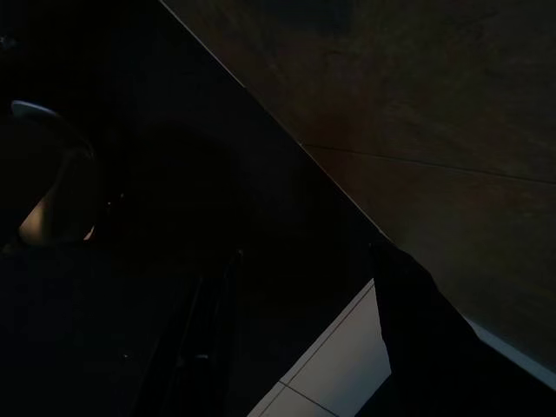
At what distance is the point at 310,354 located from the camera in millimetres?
812

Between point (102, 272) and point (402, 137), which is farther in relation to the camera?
point (102, 272)

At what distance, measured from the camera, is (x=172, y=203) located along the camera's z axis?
629 millimetres

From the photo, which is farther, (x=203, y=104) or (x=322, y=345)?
(x=322, y=345)

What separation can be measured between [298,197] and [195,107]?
0.848ft

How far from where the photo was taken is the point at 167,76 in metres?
0.575

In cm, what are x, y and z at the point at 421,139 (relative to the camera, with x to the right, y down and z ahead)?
(10.8, -5.0, 26.6)

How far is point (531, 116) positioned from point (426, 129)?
81 millimetres

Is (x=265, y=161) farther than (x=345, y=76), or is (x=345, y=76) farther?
(x=265, y=161)

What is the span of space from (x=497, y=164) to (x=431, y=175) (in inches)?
3.17

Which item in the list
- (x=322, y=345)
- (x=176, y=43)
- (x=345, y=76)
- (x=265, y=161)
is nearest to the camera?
(x=345, y=76)

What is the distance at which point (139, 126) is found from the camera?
1.908 feet

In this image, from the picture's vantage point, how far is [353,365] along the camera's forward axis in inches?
34.00

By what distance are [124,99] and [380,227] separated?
0.499 m

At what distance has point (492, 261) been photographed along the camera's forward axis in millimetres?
375

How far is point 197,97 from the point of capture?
596 millimetres

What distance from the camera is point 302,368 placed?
0.814 m

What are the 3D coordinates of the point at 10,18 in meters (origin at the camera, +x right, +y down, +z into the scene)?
(-0.383, -0.265, 0.494)

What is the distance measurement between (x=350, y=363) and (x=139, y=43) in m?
0.821

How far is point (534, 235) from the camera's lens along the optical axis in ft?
0.871

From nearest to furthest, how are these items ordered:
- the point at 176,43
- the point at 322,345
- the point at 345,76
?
the point at 345,76 → the point at 176,43 → the point at 322,345

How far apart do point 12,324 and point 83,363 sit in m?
0.139

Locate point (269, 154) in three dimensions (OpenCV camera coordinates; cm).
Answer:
(-2.0, -9.6, 66.0)
